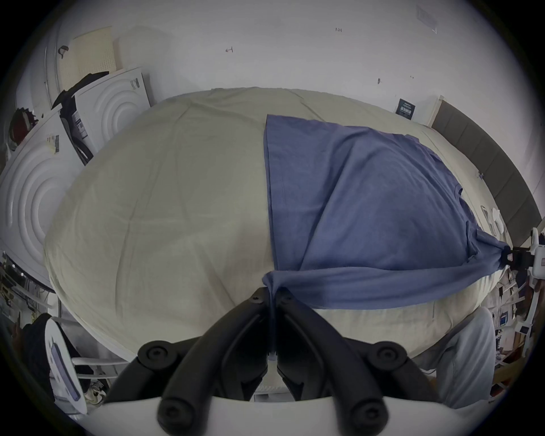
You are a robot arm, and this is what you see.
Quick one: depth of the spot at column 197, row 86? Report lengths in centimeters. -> About 76.4 centimeters.
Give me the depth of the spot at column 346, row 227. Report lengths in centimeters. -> About 19.0 centimeters.
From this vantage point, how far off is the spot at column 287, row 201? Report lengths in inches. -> About 8.6 inches.
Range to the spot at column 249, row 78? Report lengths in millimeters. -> About 752 millimeters.
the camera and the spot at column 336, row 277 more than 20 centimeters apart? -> No.
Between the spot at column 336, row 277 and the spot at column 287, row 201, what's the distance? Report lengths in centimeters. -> About 12.3 centimeters.
